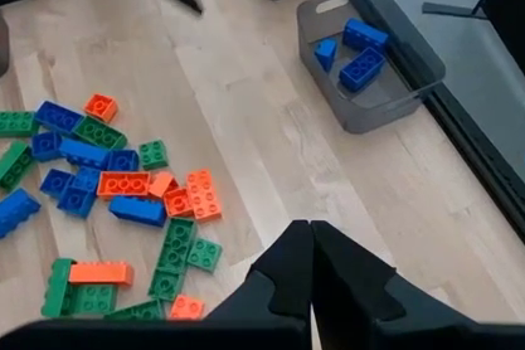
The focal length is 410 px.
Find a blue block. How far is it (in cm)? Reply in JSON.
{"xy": [18, 205], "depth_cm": 49.8}
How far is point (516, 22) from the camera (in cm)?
157.3
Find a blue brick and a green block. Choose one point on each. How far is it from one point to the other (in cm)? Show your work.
Blue brick: pixel (141, 210), depth: about 49.6 cm
Green block: pixel (10, 169), depth: about 52.0 cm
Difference in the image plane: about 18.4 cm
Depth difference = 52.0 - 49.6 = 2.4 cm
Straight-line distance = sqrt(difference in the image plane^2 + depth difference^2) = sqrt(18.4^2 + 2.4^2) = 18.6 cm
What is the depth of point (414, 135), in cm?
57.6
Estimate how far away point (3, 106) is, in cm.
59.4
